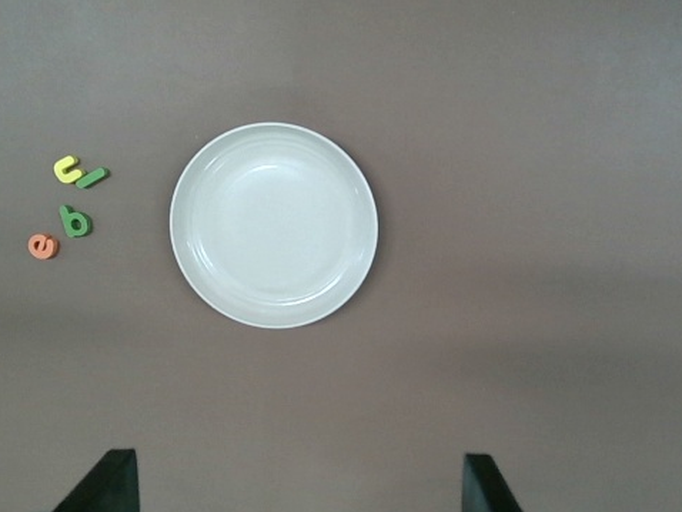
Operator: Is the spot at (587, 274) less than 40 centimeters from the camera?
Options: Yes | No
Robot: No
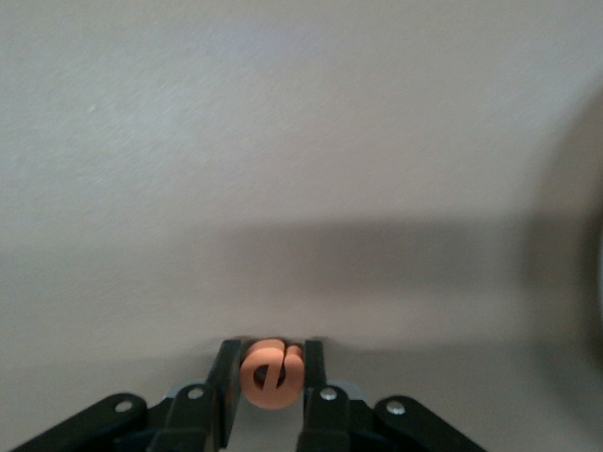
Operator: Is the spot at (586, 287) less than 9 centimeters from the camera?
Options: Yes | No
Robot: No
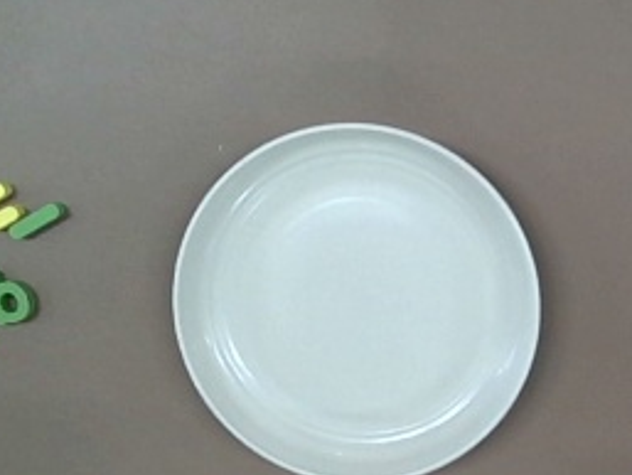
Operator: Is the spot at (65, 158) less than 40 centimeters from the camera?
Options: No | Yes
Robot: No
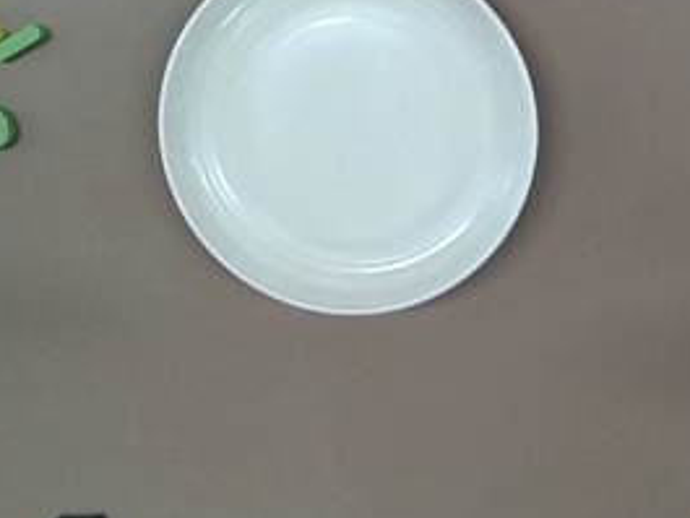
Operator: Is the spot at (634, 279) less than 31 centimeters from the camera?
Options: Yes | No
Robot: No
